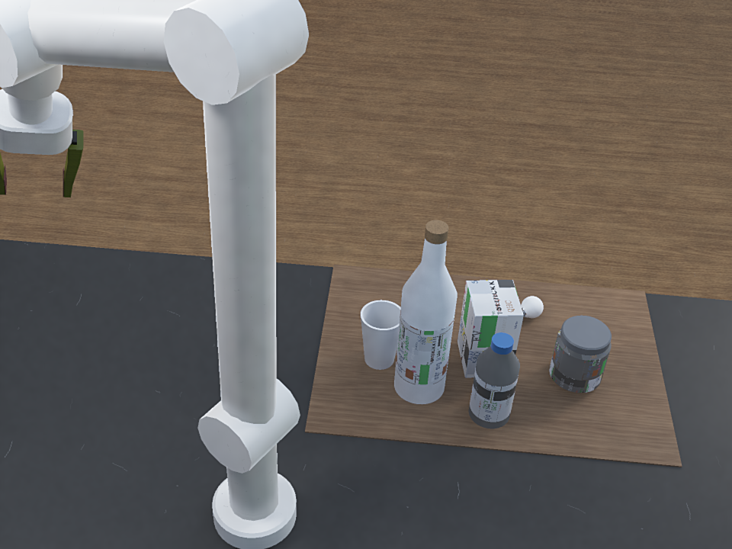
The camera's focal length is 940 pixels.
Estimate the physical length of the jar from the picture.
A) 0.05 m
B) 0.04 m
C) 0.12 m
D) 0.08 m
C)

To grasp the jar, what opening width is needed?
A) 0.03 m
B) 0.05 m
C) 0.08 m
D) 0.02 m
C)

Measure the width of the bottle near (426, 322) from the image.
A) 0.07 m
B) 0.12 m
A)

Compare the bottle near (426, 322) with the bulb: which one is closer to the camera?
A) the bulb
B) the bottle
B)

